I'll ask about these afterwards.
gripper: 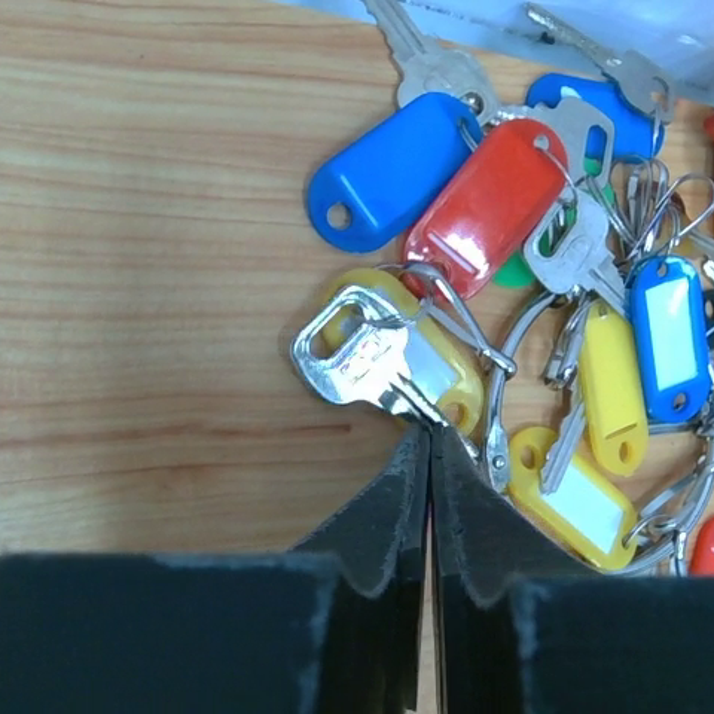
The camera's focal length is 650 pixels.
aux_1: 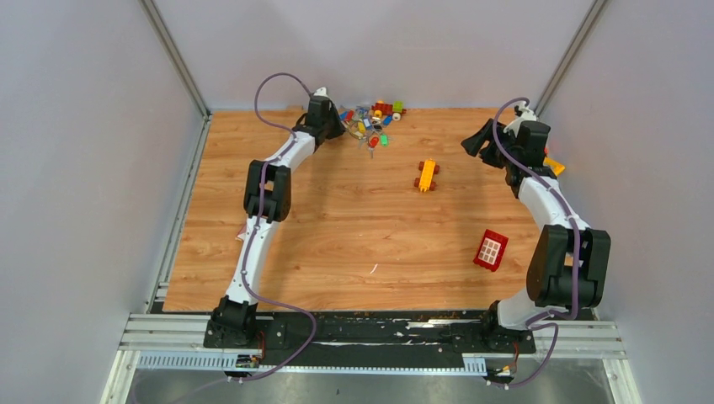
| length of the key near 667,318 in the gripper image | 4.7cm. |
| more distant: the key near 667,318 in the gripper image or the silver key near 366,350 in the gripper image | The key. |
